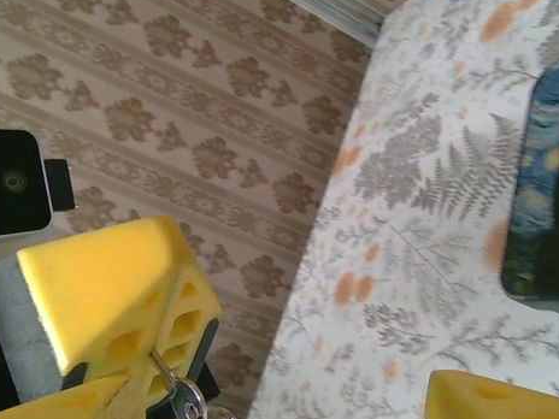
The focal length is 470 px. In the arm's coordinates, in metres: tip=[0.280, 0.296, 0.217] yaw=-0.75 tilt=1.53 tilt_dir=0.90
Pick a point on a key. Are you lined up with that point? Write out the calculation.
Key: at (186, 396)
Spot straight below the gripper: right of the picture
Offset right in the picture ≈ -0.046 m
Offset up in the picture ≈ 0.029 m
Picture right, in the arm's axes = (cos(yaw), sin(yaw)) = (cos(-0.75), sin(-0.75)) = (0.732, -0.682)
Picture up, in the arm's axes = (-sin(yaw), cos(yaw)) = (0.682, 0.732)
Move = offset right × picture right + offset up × picture up = -0.046 × (0.732, -0.682) + 0.029 × (0.682, 0.732) = (-0.014, 0.053) m
Goal = tip + move = (0.280, 0.296) + (-0.014, 0.053) = (0.266, 0.349) m
Distance to move = √((-0.014)² + 0.053²) = 0.055 m
Lined up (within 0.02 m)? 0.055 ≥ 0.02, so no
